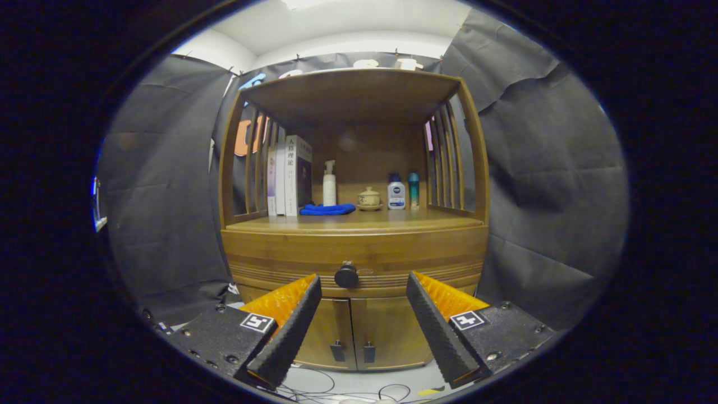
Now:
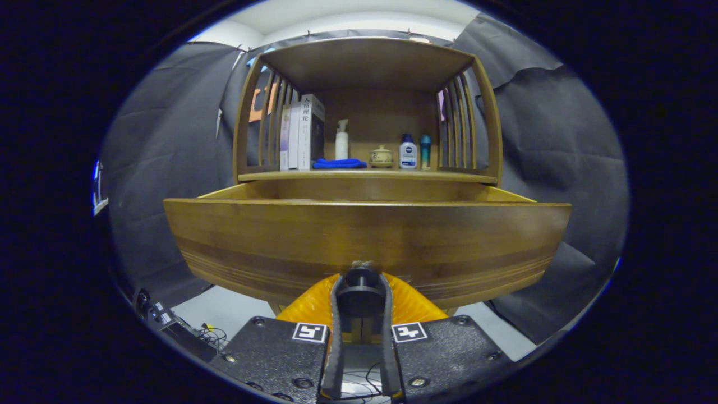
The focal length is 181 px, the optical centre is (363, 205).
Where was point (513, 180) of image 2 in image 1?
[505, 205]
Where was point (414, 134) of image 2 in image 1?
[401, 172]
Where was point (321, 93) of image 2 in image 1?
[307, 132]
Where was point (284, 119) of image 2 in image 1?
[270, 162]
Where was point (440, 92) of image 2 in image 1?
[426, 123]
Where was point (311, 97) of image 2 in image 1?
[296, 139]
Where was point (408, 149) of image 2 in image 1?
[396, 189]
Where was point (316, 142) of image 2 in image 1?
[303, 186]
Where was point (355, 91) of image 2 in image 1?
[341, 127]
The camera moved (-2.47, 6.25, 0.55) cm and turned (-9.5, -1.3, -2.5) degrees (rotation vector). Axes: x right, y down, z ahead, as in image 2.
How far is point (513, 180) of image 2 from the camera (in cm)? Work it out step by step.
Same point in image 1: (505, 205)
Lens distortion: too large to triangulate
Estimated depth ≈ 65.6 cm
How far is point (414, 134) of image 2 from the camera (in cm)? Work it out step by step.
Same point in image 1: (401, 172)
Lens distortion: too large to triangulate
Estimated depth ≈ 60.2 cm
